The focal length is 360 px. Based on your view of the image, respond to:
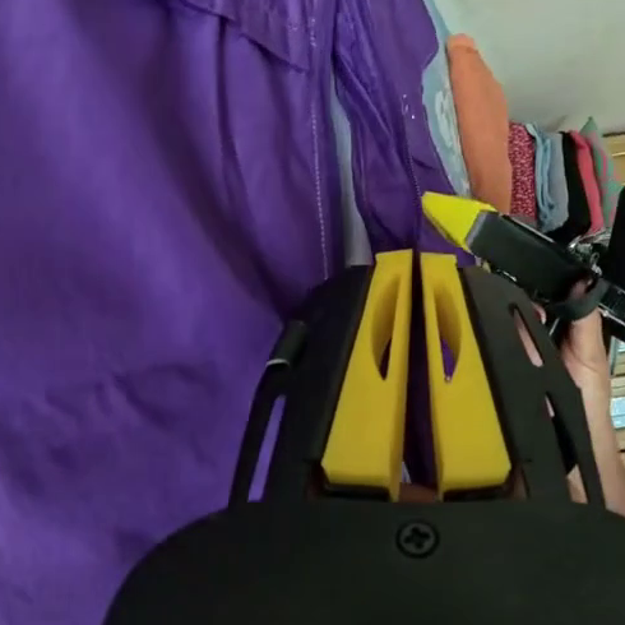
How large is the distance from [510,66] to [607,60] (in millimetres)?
280

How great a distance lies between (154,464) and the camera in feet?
0.32

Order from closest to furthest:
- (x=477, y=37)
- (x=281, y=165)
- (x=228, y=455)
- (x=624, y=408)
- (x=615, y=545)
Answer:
1. (x=615, y=545)
2. (x=228, y=455)
3. (x=281, y=165)
4. (x=477, y=37)
5. (x=624, y=408)

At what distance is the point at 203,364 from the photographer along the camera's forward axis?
4.56 inches

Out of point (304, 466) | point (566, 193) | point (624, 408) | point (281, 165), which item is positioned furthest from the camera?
point (624, 408)

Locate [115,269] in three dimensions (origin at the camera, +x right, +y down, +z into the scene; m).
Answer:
(-0.056, -0.010, 0.095)

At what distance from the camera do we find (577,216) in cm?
78.7

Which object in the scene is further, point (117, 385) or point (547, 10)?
point (547, 10)

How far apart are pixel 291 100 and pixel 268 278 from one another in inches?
3.40

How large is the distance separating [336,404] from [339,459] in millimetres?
13

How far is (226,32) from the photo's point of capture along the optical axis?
121 millimetres

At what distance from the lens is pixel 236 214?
131mm

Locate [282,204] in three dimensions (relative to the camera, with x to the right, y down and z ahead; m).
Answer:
(-0.014, -0.044, 0.148)

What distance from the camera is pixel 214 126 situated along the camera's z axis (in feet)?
0.40

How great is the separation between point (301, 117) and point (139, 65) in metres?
0.08

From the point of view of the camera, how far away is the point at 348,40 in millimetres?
181

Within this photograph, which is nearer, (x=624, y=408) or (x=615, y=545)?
(x=615, y=545)

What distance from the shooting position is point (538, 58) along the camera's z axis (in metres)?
0.60

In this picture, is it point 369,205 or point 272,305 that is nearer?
point 272,305

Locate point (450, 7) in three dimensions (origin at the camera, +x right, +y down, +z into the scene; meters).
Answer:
(0.222, -0.573, 0.482)

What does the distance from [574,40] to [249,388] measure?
37.22 inches

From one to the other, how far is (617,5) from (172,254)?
899mm

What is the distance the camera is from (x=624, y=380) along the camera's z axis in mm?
1042
